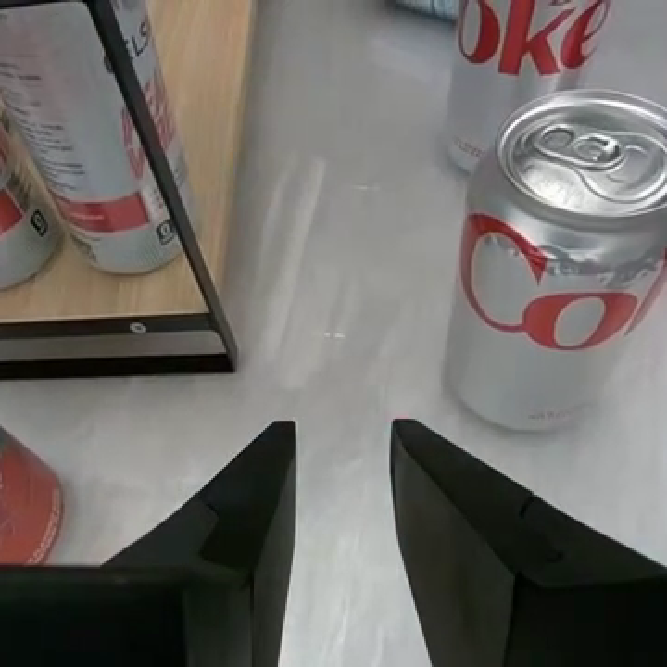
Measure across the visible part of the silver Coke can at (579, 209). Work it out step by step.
True span ≈ 12.2 cm
Edges: (465, 404), (644, 101)
Span in pixels = √((644 − 465)² + (404 − 101)²) = 352 px
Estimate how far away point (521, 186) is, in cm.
16.5
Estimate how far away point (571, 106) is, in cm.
17.9
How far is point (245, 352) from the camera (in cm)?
29.3
